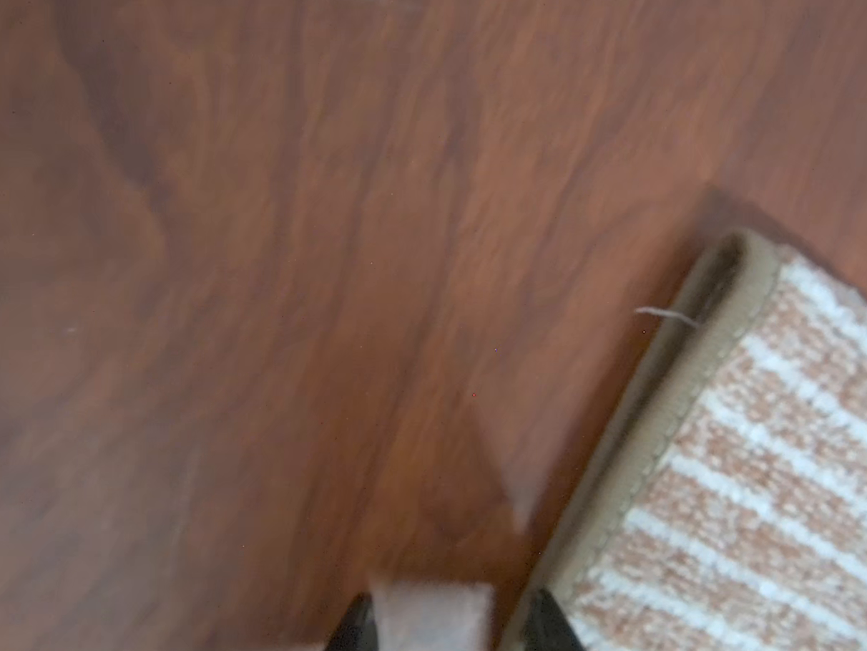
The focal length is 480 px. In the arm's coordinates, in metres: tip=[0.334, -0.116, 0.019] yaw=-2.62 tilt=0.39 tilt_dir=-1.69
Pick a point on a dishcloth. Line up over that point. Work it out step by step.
Dishcloth: pixel (858, 526)
Where the gripper would land: (451, 580)
Gap right in the image ≈ 0.094 m
Gap up in the image ≈ 0.006 m
Image right, in the arm's axes = (cos(yaw), sin(yaw)) = (cos(-2.62), sin(-2.62)) = (-0.867, -0.498)
Image up, in the arm's axes = (-sin(yaw), cos(yaw)) = (0.498, -0.867)
Move = gap right × image right + gap up × image up = 0.094 × (-0.867, -0.498) + 0.006 × (0.498, -0.867) = (-0.079, -0.052) m
Target = tip + move = (0.334, -0.116) + (-0.079, -0.052) = (0.255, -0.168) m
Distance to move = √((-0.079)² + (-0.052)²) = 0.095 m
Already lined up (within 0.02 m)? 0.095 ≥ 0.02, so no
